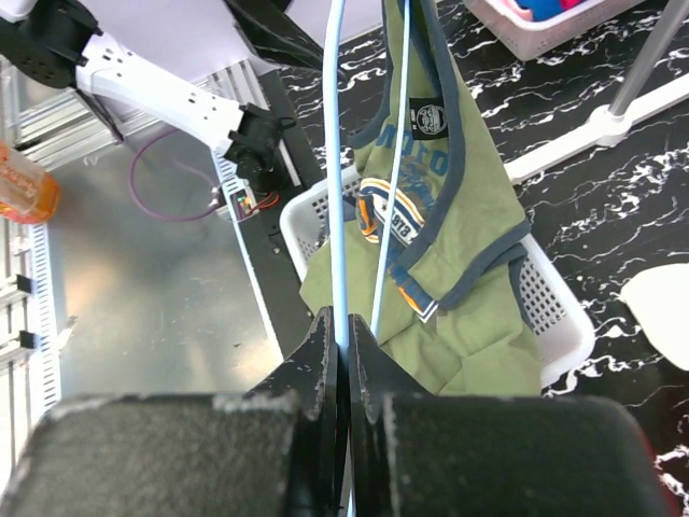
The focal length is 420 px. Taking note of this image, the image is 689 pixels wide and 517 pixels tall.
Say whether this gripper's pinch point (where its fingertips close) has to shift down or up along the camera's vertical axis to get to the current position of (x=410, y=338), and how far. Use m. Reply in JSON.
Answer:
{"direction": "down", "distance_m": 0.060}

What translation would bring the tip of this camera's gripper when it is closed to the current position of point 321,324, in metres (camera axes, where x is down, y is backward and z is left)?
(-0.001, 0.026, 0.006)

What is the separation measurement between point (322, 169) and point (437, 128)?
1.101ft

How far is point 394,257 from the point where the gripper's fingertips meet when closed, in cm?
30.3

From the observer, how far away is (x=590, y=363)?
20.73 inches

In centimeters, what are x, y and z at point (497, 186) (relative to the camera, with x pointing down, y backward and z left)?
(-7.5, -41.3, -14.7)

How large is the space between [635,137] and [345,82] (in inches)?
19.19

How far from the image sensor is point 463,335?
16.44 inches

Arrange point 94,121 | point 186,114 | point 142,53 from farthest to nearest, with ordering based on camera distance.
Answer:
point 94,121 > point 142,53 > point 186,114

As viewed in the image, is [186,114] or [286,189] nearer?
[186,114]

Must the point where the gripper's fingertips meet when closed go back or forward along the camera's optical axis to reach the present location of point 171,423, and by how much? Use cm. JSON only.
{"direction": "back", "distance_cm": 11.6}

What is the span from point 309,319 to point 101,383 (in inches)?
13.17

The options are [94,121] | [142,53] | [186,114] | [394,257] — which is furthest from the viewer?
[94,121]

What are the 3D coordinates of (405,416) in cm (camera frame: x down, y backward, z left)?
(1.2, -3.3, -0.4)

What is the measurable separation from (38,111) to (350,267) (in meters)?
0.875

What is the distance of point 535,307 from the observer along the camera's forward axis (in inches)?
20.07

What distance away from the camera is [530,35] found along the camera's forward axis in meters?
0.647

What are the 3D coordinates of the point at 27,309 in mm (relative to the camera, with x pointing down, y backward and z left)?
(79, -710, 547)

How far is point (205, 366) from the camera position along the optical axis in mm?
613

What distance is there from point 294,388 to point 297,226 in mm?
507

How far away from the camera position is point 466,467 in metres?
0.031

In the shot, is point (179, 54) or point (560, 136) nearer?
point (560, 136)

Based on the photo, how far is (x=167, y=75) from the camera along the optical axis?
54.0 cm

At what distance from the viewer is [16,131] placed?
89.9 centimetres

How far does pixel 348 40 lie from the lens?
820 millimetres

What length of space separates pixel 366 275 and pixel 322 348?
366 millimetres

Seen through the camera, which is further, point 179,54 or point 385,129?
point 179,54
